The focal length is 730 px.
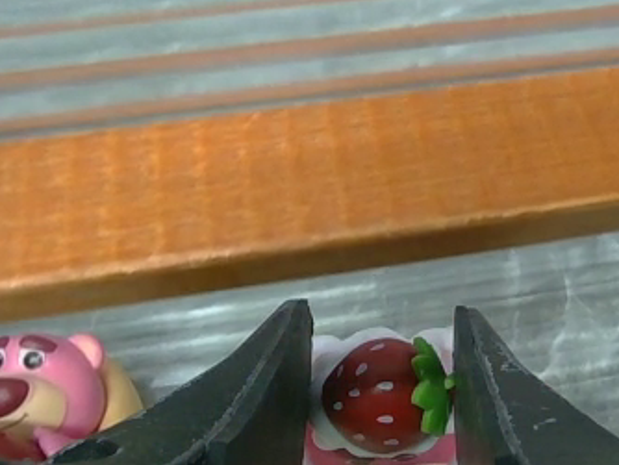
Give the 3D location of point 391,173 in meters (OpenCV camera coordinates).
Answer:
(0.010, -0.007, 0.085)

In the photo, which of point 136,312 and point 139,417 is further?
point 136,312

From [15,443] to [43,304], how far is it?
0.102 meters

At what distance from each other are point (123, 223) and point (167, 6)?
0.250 meters

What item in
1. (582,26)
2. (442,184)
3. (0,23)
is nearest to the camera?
(442,184)

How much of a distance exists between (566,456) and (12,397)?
14.7 centimetres

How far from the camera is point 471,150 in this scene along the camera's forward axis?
0.085 m

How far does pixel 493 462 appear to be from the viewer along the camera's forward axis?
71mm

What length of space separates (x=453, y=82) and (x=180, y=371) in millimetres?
151

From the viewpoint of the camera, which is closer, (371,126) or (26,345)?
(371,126)

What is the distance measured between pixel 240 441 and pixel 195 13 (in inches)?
10.12

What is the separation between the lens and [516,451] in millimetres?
74

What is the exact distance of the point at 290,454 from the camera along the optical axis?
0.105 metres

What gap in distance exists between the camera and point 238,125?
90mm

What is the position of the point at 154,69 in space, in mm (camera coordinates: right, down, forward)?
(-60, -65, 299)

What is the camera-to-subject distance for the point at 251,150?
0.088 m

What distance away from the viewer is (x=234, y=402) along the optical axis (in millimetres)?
94

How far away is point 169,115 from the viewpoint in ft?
0.946

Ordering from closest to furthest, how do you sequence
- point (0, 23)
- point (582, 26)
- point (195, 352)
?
1. point (195, 352)
2. point (582, 26)
3. point (0, 23)

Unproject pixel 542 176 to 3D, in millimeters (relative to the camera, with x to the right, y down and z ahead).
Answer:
(27, -7, 83)

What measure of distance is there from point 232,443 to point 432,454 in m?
0.077

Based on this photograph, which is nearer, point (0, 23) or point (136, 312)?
point (136, 312)

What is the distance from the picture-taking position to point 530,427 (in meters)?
0.083
